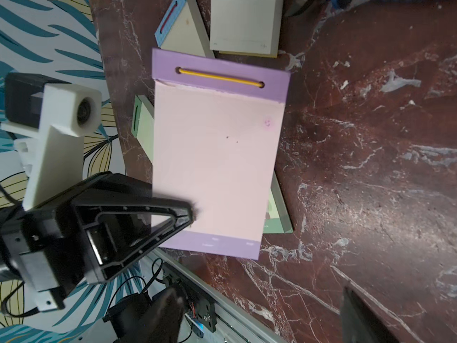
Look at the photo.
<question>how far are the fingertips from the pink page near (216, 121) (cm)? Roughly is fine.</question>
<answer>About 11 centimetres straight-line.</answer>
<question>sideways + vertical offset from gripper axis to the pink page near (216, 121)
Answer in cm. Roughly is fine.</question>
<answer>Move the gripper 3 centimetres left and 4 centimetres up.</answer>
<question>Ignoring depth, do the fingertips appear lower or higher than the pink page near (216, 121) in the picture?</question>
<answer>The fingertips are lower in the picture.</answer>
